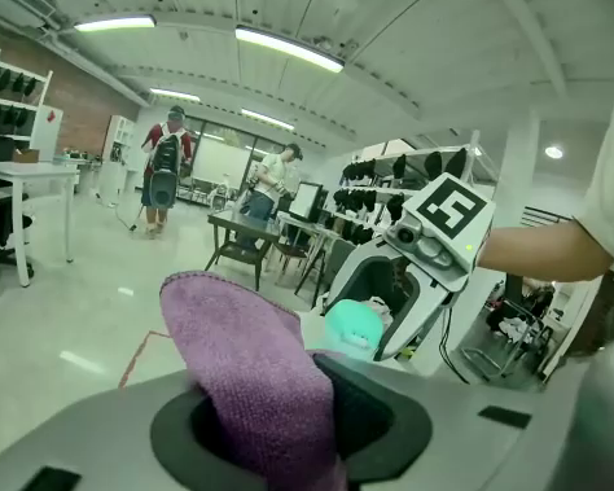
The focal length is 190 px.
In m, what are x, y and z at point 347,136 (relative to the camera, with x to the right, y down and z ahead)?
(0.939, -2.441, 4.118)

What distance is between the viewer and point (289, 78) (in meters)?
2.727

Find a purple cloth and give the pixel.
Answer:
(257, 385)

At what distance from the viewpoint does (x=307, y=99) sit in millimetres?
3275

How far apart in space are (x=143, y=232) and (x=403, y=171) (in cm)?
330.5

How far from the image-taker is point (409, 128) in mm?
2851

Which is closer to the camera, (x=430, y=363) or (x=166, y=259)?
(x=430, y=363)

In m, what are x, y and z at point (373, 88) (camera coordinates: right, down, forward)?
(0.890, -2.020, 2.137)

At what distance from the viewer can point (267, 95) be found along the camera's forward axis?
11.331 feet

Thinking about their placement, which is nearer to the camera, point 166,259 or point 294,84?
point 166,259

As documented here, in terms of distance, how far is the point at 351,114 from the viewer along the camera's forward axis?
3.358 m

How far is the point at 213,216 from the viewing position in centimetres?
148.1

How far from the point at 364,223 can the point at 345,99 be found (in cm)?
231.8

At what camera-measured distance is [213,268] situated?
203.6 centimetres

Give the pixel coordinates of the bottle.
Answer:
[356,325]

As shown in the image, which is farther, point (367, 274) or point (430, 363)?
point (430, 363)

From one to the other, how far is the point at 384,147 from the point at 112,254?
7560 mm

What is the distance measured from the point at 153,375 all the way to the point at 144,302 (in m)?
0.648

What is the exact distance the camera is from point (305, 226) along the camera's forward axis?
2415 mm
